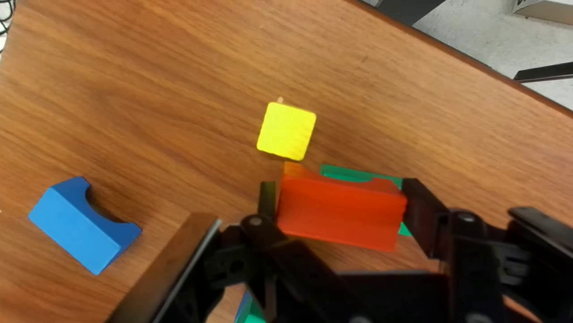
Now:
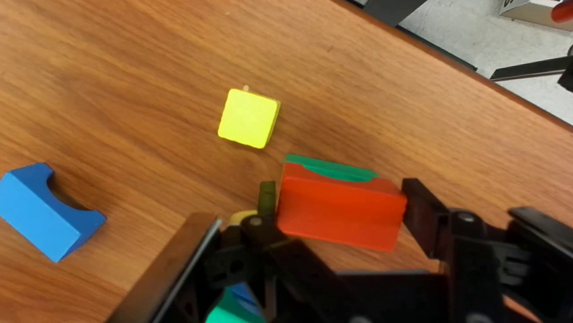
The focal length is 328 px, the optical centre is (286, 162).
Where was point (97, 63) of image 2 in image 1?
[133, 78]
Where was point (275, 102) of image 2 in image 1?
[313, 114]
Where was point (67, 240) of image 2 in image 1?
[108, 252]
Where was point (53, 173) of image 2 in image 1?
[90, 186]
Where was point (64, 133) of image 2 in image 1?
[101, 147]
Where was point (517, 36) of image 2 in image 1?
[531, 34]
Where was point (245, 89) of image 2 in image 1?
[280, 100]
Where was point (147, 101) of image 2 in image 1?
[182, 114]
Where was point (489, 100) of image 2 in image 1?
[526, 108]
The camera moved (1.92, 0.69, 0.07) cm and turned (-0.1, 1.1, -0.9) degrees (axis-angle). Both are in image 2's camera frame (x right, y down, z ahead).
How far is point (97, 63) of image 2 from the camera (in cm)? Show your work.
Same point in image 1: (133, 78)
Lens distortion: small
With the camera's turn undone = (133, 78) rotated by (0.1, -1.1, 0.9) degrees = (127, 74)
Parallax in x = 127 − 97 = 30 px
Pixels from centre = 127 − 286 = -159 px
Depth = (focal length × move right − pixels from centre × move ahead) ÷ parallax = (328 × 1.92 − (-159) × 0.07) ÷ 30 = (629.76 − (-11.13)) ÷ 30 = 640.89 ÷ 30 = 21.4 cm
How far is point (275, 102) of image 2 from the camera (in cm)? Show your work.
Same point in image 1: (313, 114)
Lens distortion: small
With the camera's turn undone = (313, 114) rotated by (0.1, -1.1, 0.9) degrees = (307, 114)
Parallax in x = 307 − 275 = 32 px
Pixels from centre = 307 − 286 = 21 px
Depth = (focal length × move right − pixels from centre × move ahead) ÷ parallax = (328 × 1.92 − 21 × 0.07) ÷ 32 = (629.76 − 1.47) ÷ 32 = 628.29 ÷ 32 = 19.6 cm
